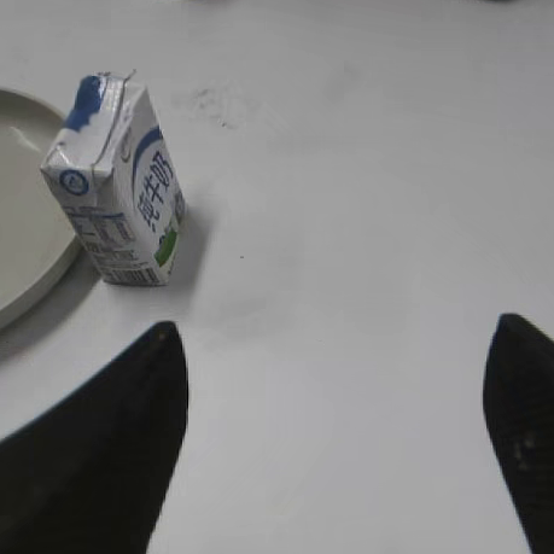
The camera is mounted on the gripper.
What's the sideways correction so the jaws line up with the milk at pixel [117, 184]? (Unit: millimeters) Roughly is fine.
left by 94mm
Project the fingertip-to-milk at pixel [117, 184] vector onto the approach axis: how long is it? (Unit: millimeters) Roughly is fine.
about 148mm
